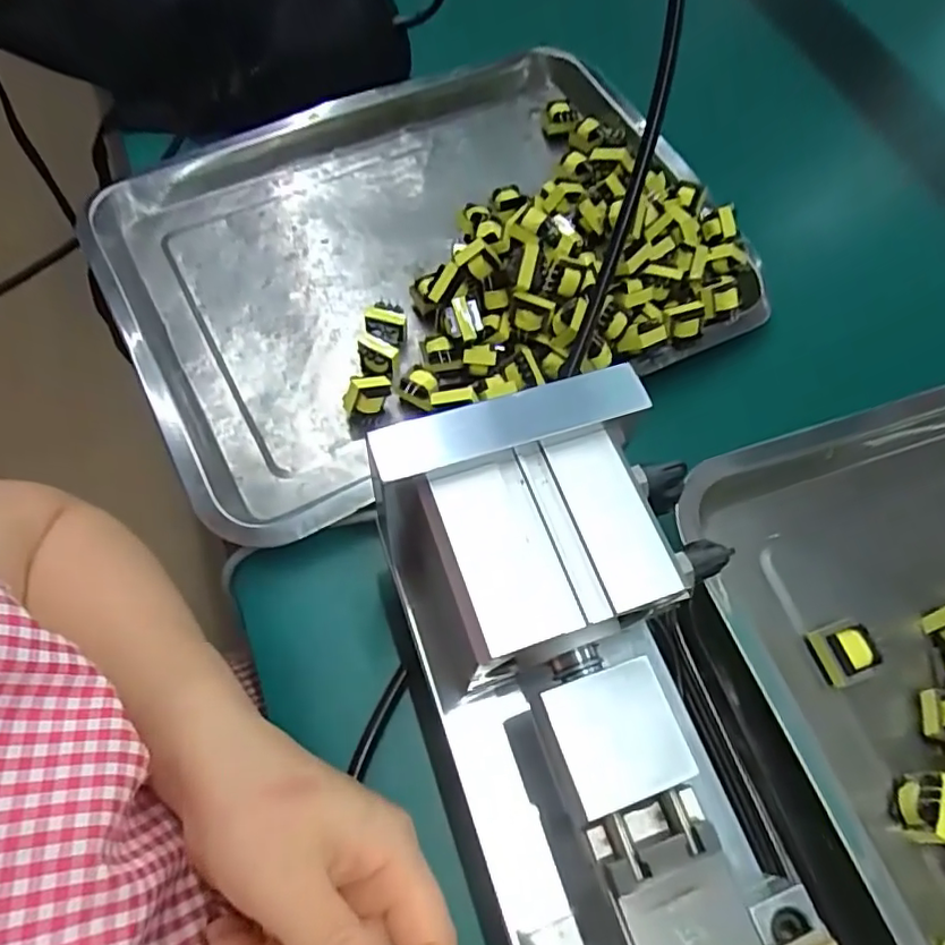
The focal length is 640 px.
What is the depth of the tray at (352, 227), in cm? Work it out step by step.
Opposite edges: (124, 344), (641, 122)
Actual size ≈ 36.0 cm
Apparent size = √((641 - 124)² + (344 - 122)²) = 563 px
Distance = focal length · actual size / apparent size = 640 · 36.0 / 563 = 40.9 cm
